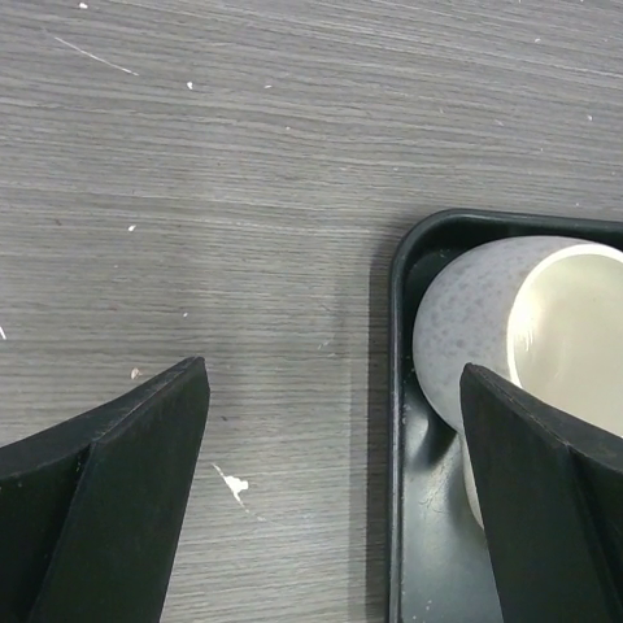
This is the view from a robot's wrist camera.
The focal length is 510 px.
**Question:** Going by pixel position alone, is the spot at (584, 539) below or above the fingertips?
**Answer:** The spot at (584, 539) appears below the fingertips in the image.

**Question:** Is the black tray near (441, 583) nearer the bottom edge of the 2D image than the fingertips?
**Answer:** Yes.

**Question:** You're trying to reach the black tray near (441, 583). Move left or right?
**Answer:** For the black tray near (441, 583), it's right.

